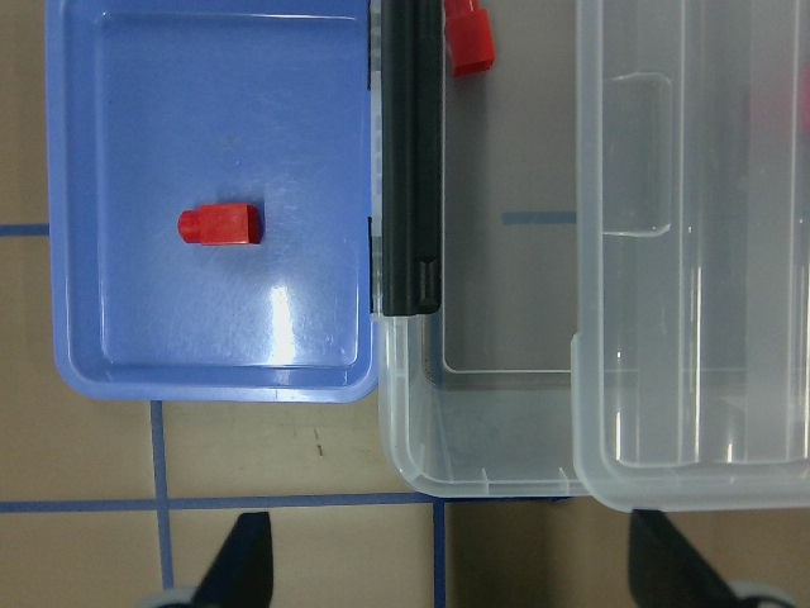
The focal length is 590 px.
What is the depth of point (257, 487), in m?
0.509
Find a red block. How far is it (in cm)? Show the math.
Location: (232, 222)
Edges: (177, 226), (259, 222)
Span in the image = sqrt((259 - 177)^2 + (226 - 222)^2) = 82 px
Real span: about 6.3 cm
Depth = focal length * real span / span in the image = 590 * 6.3 / 82 = 45.3 cm
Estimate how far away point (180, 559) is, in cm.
51.5
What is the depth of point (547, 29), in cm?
47.1
